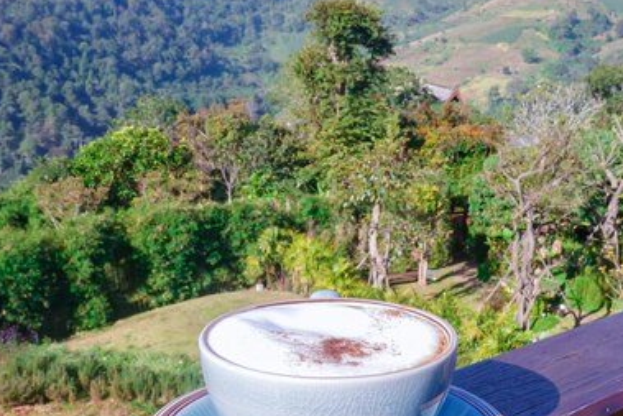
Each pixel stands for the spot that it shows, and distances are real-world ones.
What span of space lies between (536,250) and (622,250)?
1327 mm

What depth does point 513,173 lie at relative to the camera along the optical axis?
8.60 metres

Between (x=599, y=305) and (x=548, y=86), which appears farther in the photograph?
(x=548, y=86)

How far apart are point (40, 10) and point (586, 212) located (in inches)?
2765

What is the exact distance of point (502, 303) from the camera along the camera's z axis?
9449 mm

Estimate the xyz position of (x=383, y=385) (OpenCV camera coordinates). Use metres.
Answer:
(0.04, 0.10, 0.45)

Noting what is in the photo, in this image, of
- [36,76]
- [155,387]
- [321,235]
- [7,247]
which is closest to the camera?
[155,387]

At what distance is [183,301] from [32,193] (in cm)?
433

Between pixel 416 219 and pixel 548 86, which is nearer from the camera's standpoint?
pixel 416 219

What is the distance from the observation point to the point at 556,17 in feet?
261

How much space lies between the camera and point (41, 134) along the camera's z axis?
49186 mm

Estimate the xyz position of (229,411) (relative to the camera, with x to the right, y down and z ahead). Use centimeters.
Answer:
(-5, 12, 49)

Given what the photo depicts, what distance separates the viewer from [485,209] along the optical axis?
1037cm

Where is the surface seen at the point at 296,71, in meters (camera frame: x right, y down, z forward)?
(-0.32, -3.09, 18.30)

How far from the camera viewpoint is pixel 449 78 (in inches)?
2707

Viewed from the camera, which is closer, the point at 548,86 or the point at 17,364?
the point at 17,364

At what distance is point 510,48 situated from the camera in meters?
74.0

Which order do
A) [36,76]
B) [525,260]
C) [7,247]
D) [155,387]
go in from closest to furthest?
1. [155,387]
2. [525,260]
3. [7,247]
4. [36,76]

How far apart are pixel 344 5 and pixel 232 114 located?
3.46 m

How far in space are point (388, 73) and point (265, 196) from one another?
7017mm

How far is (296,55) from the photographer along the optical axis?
18574 millimetres

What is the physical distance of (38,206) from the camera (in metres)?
12.9

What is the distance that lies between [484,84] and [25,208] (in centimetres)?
5548
